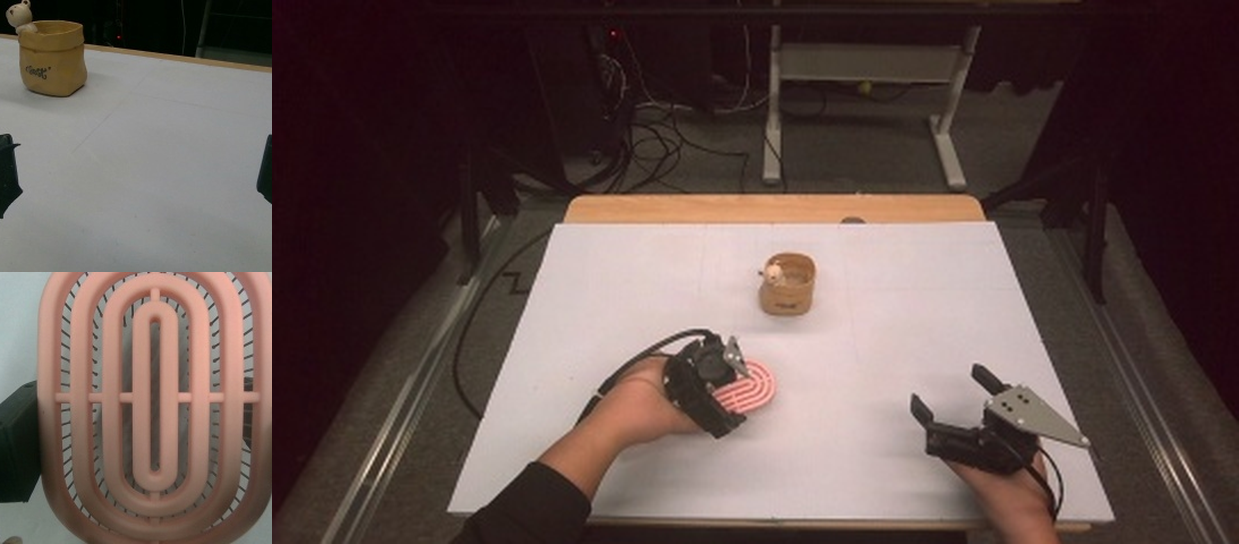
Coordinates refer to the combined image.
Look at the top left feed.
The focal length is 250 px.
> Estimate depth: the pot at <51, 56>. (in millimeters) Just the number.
279
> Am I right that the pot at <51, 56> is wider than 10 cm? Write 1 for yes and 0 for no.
0
